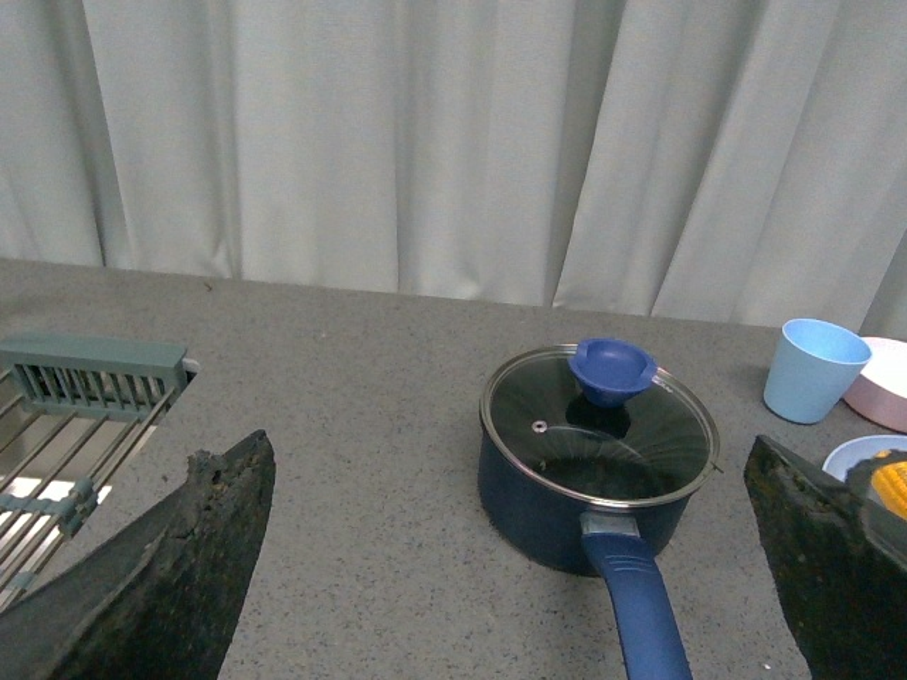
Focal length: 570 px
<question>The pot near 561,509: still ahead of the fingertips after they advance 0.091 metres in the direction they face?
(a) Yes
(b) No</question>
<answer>(a)</answer>
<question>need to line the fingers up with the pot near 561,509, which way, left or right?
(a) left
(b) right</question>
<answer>(b)</answer>
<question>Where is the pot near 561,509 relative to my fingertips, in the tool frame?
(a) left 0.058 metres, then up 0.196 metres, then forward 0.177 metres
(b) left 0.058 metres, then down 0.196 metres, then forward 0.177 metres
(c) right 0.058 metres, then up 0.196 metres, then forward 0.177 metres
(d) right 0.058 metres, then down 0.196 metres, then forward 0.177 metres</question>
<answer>(d)</answer>
